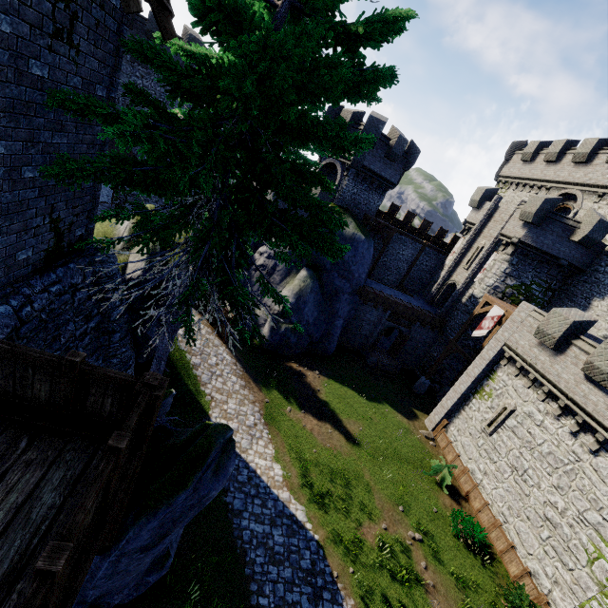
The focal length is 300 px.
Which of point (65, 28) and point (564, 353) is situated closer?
point (65, 28)

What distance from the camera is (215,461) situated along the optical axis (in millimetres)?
6883

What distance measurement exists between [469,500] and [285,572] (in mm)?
12488

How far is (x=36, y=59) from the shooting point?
4.40 m

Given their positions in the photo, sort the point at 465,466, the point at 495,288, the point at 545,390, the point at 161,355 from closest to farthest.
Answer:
1. the point at 161,355
2. the point at 545,390
3. the point at 465,466
4. the point at 495,288

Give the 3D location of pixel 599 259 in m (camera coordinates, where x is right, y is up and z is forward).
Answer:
(20.96, 3.13, 21.53)

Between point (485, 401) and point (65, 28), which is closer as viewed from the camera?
point (65, 28)

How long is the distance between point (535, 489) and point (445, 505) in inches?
177

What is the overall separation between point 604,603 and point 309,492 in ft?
38.7

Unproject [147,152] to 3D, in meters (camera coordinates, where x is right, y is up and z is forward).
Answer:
(-2.11, 2.05, 4.11)

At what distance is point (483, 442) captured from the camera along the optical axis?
18.4 metres

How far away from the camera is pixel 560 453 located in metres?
14.6

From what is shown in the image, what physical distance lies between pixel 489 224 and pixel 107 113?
1179 inches

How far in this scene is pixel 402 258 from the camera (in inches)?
1254

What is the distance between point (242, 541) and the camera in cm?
1112

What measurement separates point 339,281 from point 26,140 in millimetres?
20849

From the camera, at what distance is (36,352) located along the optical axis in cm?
368

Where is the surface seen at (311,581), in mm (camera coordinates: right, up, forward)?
(255, -9955, 10891)

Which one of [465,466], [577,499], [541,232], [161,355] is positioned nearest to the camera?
[161,355]

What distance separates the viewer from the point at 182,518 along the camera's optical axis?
20.6 feet

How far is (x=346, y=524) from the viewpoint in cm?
1338

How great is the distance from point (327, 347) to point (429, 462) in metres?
10.5

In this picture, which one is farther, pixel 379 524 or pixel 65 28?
pixel 379 524
